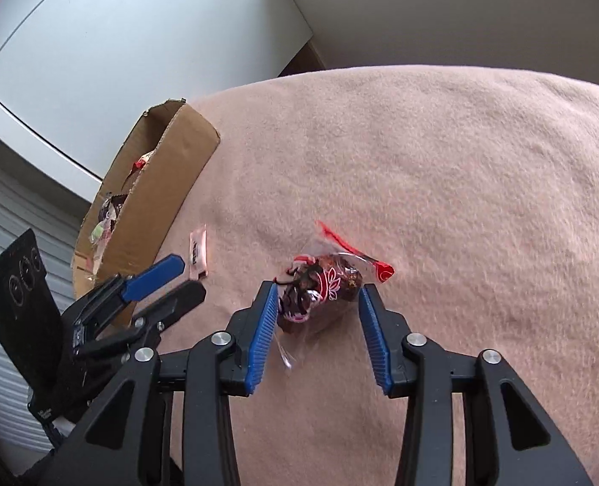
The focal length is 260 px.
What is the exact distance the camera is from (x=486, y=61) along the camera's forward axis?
0.378 m

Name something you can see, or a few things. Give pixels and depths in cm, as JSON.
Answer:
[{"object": "wrapper", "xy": [348, 248], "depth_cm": 15.2}, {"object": "red-ended snack", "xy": [323, 288], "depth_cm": 13.0}]

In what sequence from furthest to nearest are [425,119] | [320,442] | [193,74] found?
[193,74], [425,119], [320,442]

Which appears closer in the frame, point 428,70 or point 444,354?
point 444,354

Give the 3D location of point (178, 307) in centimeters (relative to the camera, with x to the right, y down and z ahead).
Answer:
(-7.7, 4.2, 15.2)

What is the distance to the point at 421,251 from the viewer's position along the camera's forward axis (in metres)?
0.133

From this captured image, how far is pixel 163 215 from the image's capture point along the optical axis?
0.270 meters

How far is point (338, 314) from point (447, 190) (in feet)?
0.317

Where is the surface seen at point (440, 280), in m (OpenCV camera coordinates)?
(0.074, 0.021, 0.123)

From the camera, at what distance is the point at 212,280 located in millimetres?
203

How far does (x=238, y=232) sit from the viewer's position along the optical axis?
0.682ft

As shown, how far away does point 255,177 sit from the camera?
0.724ft

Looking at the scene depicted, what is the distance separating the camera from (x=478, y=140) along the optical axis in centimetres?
13.3

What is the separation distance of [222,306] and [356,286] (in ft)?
0.345

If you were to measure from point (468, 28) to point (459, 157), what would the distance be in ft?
1.717

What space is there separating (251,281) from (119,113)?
39.8 centimetres

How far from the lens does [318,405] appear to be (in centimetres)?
12.9
